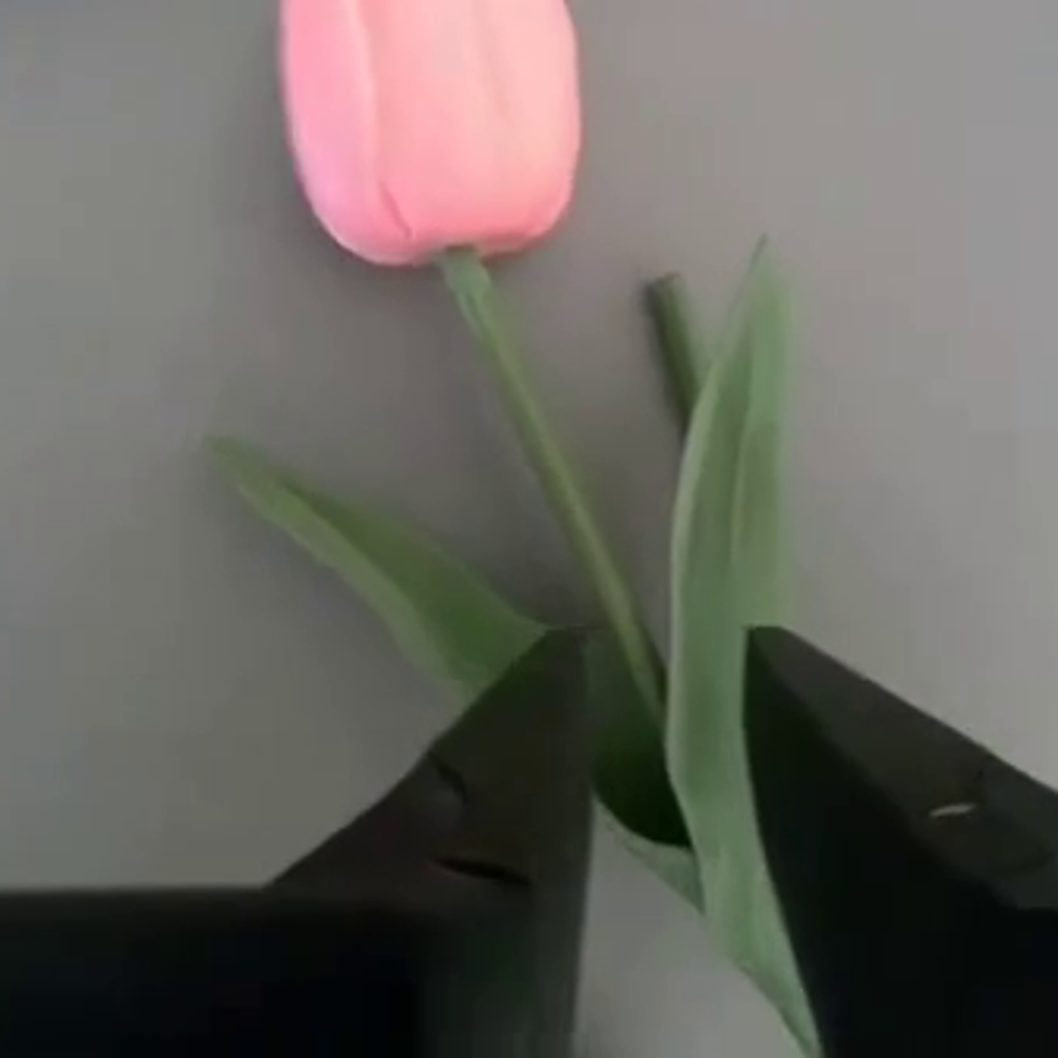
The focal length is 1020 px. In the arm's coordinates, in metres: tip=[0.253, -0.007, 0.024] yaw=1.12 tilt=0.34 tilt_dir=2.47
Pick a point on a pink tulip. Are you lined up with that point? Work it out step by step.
Pink tulip: pixel (429, 89)
Going straight down, the gripper lands at: (649, 650)
Offset right in the image ~ -0.026 m
Offset up in the image ~ 0.062 m
Image right, in the arm's axes = (cos(yaw), sin(yaw)) = (cos(1.12), sin(1.12)) = (0.436, 0.900)
Image up, in the arm's axes = (-sin(yaw), cos(yaw)) = (-0.900, 0.436)
Move = offset right * image right + offset up * image up = -0.026 * (0.436, 0.900) + 0.062 * (-0.900, 0.436) = (-0.067, 0.004) m
Goal = tip + move = (0.253, -0.007) + (-0.067, 0.004) = (0.186, -0.003) m
Distance to move = sqrt((-0.067)**2 + 0.004**2) = 0.067 m
Lined up (within 0.02 m)? 0.067 >= 0.02, so no
